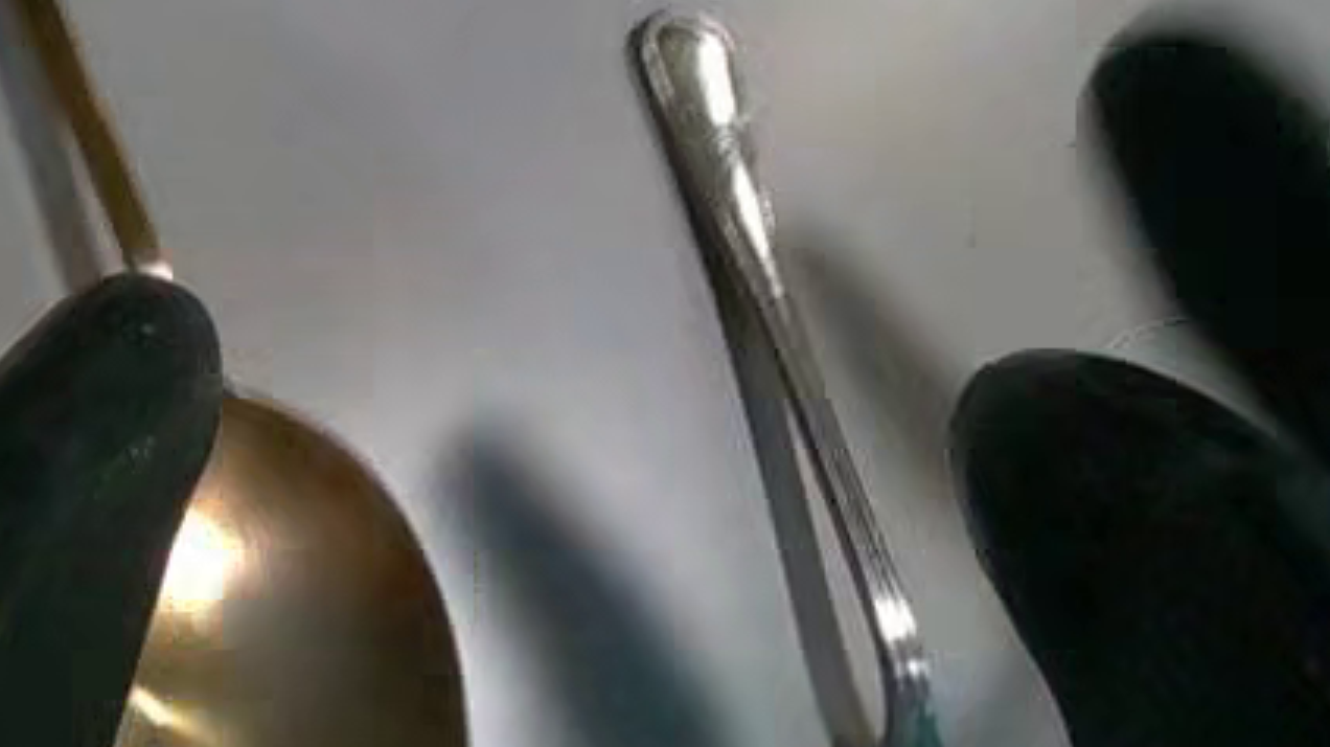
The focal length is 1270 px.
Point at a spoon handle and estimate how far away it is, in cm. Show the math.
Position in the image: (694, 86)
Edge pixels: (673, 13), (898, 728)
Size in pixels = √((898 − 673)² + (728 − 13)²) = 750 px
Real size ≈ 12.3 cm
Depth = focal length × real size ÷ size in pixels = 1270 × 12.3 ÷ 750 = 20.8 cm
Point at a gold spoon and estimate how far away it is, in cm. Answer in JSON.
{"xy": [296, 714], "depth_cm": 13.2}
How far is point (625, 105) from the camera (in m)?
0.212
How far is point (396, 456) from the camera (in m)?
0.166
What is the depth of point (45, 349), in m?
0.086
